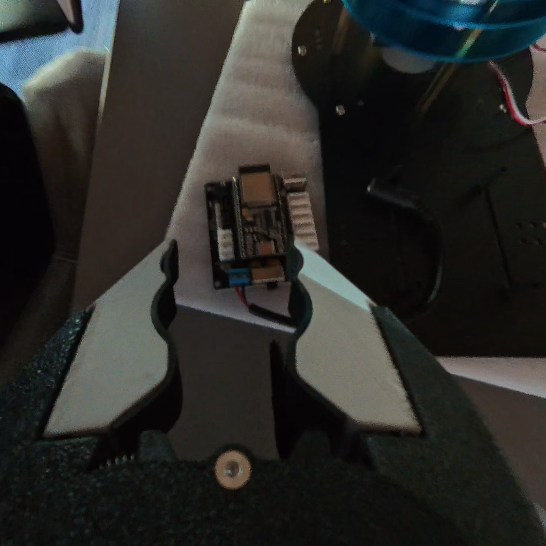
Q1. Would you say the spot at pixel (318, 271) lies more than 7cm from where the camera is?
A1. Yep

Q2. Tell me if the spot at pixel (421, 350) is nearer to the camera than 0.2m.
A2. Yep

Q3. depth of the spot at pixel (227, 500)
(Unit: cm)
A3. Roughly 5.0cm

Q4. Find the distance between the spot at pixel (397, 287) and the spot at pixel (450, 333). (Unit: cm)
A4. Roughly 3.4cm

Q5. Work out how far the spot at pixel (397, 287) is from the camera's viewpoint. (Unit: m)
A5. Roughly 0.175m

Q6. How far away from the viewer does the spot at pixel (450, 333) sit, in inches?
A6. Roughly 6.7in

